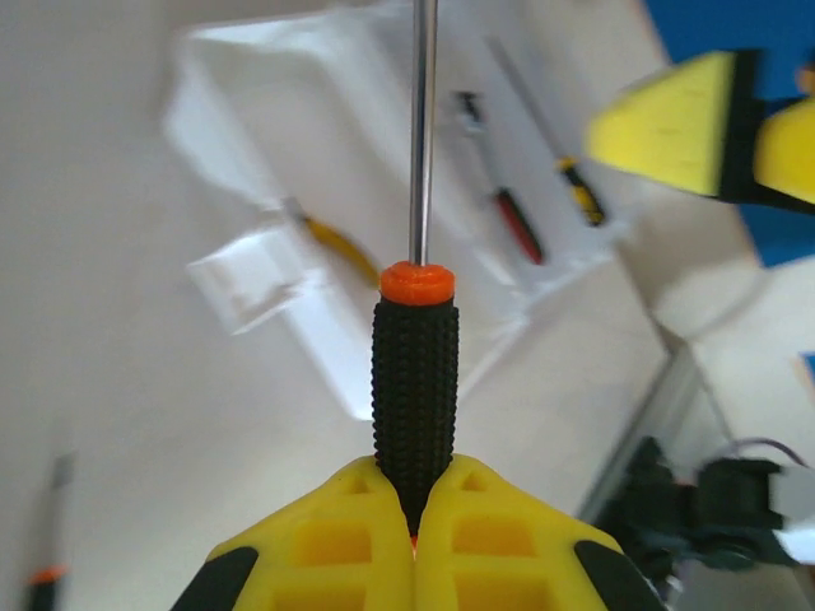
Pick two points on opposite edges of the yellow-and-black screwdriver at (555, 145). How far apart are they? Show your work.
Physical size ≈ 16.7 cm
Opposite edges: (497, 41), (601, 225)
Size in the image = √((601 − 497)² + (225 − 41)²) = 211 px
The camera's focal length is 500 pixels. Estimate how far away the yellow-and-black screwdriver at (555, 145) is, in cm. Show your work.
Distance from the camera = focal length × physical size ÷ size in the image = 500 × 16.7 ÷ 211 = 39.6 cm
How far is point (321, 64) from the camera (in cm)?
38.8
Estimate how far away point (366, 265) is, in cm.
38.2
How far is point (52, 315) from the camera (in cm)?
25.8
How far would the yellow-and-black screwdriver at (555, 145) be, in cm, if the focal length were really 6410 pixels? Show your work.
Distance from the camera = focal length × physical size ÷ size in the image = 6410 × 16.7 ÷ 211 = 507.3 cm
